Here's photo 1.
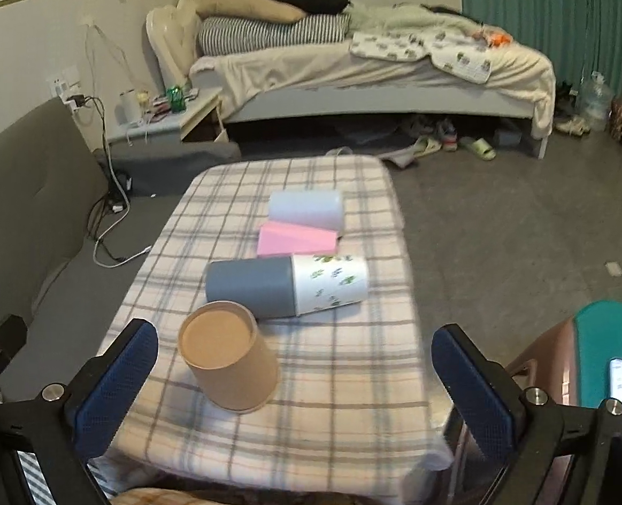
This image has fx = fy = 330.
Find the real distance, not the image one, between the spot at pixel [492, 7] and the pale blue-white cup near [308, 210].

128 inches

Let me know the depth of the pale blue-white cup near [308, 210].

17 inches

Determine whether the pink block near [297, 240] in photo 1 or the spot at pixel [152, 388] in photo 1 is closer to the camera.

The spot at pixel [152, 388] in photo 1

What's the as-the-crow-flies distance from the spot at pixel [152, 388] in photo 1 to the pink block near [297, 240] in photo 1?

10 inches

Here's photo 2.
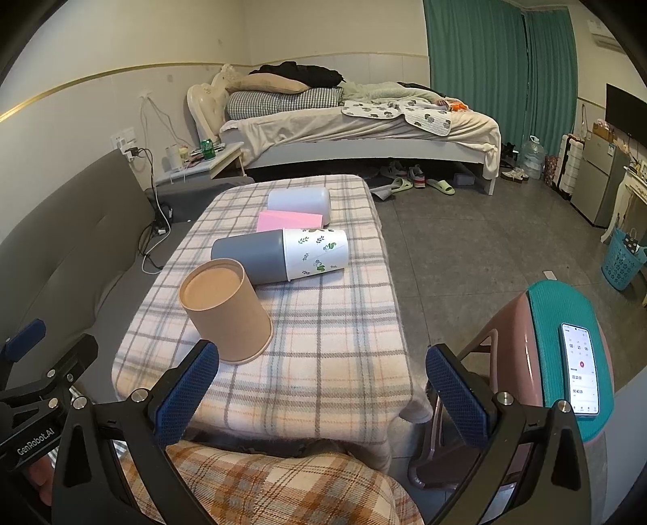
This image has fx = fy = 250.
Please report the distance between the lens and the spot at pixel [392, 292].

12 inches

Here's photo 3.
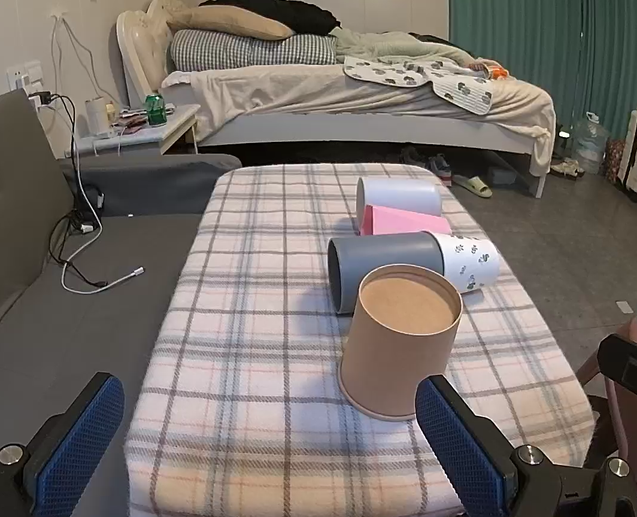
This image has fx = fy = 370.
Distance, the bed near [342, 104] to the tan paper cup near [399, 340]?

60 inches

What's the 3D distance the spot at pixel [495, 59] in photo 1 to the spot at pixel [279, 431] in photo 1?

69 inches

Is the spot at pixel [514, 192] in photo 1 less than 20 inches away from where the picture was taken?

No

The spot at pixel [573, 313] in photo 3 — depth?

42 inches

